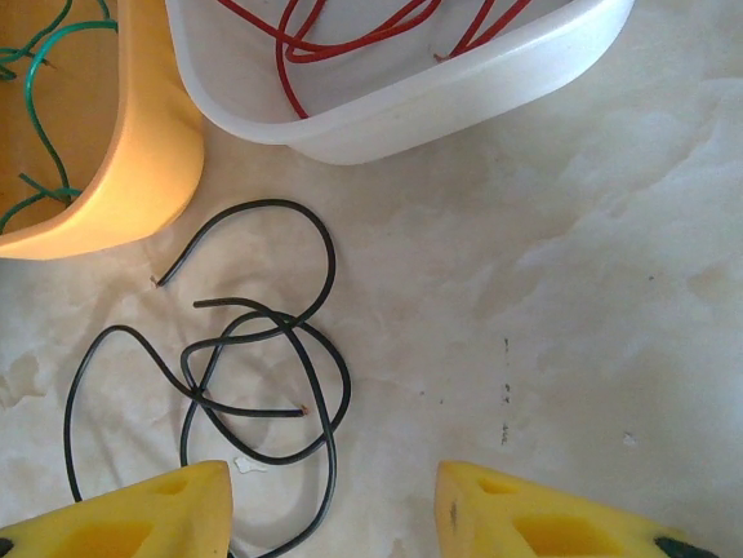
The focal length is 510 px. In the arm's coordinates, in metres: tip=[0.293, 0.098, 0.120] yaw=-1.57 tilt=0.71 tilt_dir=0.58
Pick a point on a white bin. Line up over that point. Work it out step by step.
White bin: pixel (434, 96)
Spot straight below the gripper: (455, 421)
Error right in the image: about 0.008 m, after correcting for the viewing angle (in raw pixels, the point is left of the landing spot)
Error up in the image: about 0.102 m
Image right, in the arm's axes = (cos(yaw), sin(yaw)) = (cos(-1.57), sin(-1.57)) = (0.001, -1.000)
Image up, in the arm's axes = (-sin(yaw), cos(yaw)) = (1.000, 0.001)
Move = error right * image right + error up * image up = 0.008 * (0.001, -1.000) + 0.102 * (1.000, 0.001) = (0.102, -0.008) m
New position = tip + move = (0.293, 0.098) + (0.102, -0.008) = (0.395, 0.090) m
Distance to move = sqrt(0.102^2 + (-0.008)^2) = 0.102 m
Lined up before moving (within 0.02 m)? 0.102 >= 0.02, so no
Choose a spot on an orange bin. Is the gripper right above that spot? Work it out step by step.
Orange bin: pixel (143, 147)
Spot straight below the gripper: (455, 421)
Error right in the image: about -0.106 m
Error up in the image: about 0.106 m
Image right, in the arm's axes = (cos(yaw), sin(yaw)) = (cos(-1.57), sin(-1.57)) = (0.001, -1.000)
Image up, in the arm's axes = (-sin(yaw), cos(yaw)) = (1.000, 0.001)
Move = error right * image right + error up * image up = -0.106 * (0.001, -1.000) + 0.106 * (1.000, 0.001) = (0.106, 0.106) m
New position = tip + move = (0.293, 0.098) + (0.106, 0.106) = (0.399, 0.204) m
Distance to move = sqrt(0.106^2 + 0.106^2) = 0.150 m
Lined up (within 0.02 m)? 0.150 >= 0.02, so no
